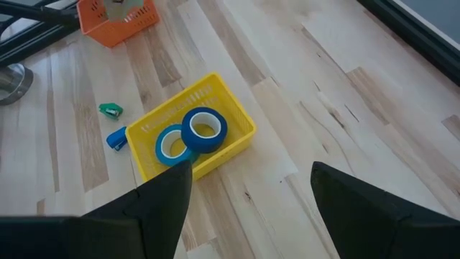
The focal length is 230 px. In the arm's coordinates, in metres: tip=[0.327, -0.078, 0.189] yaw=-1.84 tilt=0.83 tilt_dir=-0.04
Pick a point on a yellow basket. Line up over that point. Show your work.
Yellow basket: at (208, 93)
Spot straight below the gripper: (278, 213)
Offset right in the picture ≈ -0.084 m
Offset up in the picture ≈ 0.166 m
Picture right, in the arm's axes = (cos(yaw), sin(yaw)) = (cos(-1.84), sin(-1.84)) = (-0.266, -0.964)
Picture up, in the arm's axes = (-sin(yaw), cos(yaw)) = (0.964, -0.266)
Move = offset right · picture right + offset up · picture up = -0.084 · (-0.266, -0.964) + 0.166 · (0.964, -0.266) = (0.182, 0.037) m
Target = tip + move = (0.327, -0.078) + (0.182, 0.037) = (0.509, -0.041) m
Distance to move = √(0.182² + 0.037²) = 0.186 m
Already lined up (within 0.02 m)? 0.186 ≥ 0.02, so no
